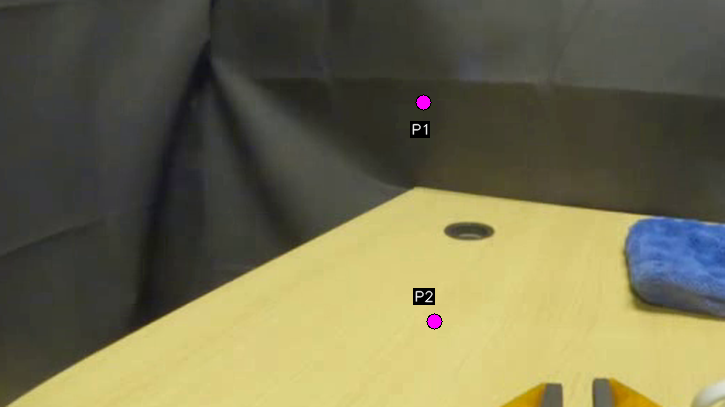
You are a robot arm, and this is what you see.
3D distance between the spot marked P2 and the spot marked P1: 15.5 in
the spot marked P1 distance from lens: 24.6 in
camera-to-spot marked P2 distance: 13.2 in
